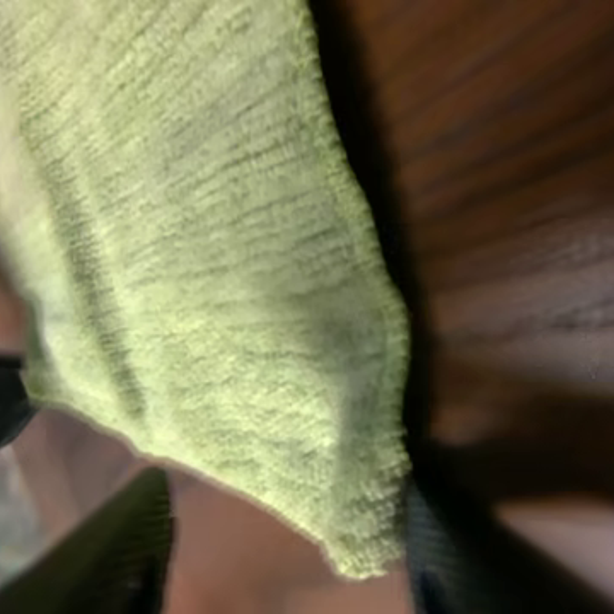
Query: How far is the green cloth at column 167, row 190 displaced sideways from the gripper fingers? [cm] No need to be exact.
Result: 3 cm left
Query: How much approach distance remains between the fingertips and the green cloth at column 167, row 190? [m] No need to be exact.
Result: 0.05 m
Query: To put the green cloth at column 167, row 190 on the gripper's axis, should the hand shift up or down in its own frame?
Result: up
